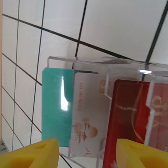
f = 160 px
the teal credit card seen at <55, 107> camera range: 157 mm
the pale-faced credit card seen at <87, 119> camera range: 145 mm
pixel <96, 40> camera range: 193 mm
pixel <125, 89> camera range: 122 mm
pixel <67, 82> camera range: 148 mm
